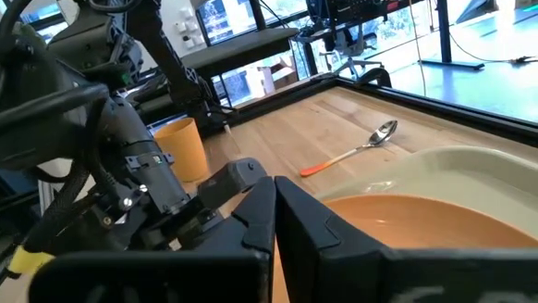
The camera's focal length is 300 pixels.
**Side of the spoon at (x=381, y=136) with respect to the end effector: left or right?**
right

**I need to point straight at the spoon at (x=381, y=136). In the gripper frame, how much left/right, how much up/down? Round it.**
0.20 metres right; 0.11 metres down

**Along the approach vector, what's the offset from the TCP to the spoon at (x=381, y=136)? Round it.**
0.35 metres

